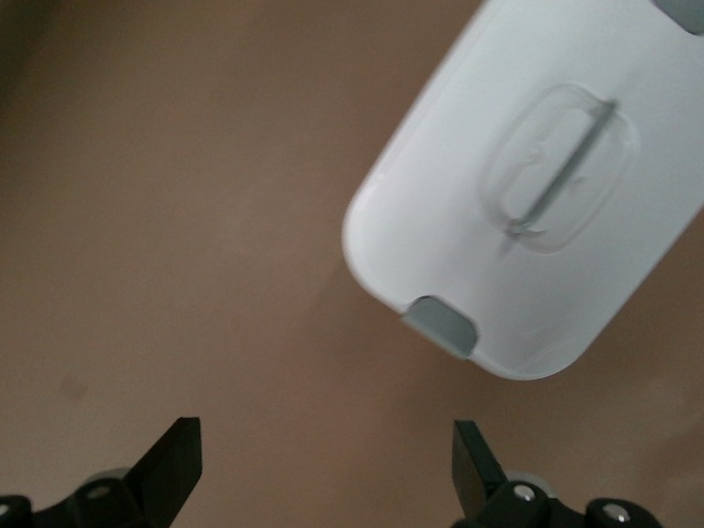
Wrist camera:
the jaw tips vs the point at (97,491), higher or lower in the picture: Higher.
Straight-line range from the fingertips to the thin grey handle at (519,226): 26.0 centimetres.
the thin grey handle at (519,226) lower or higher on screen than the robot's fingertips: Higher.
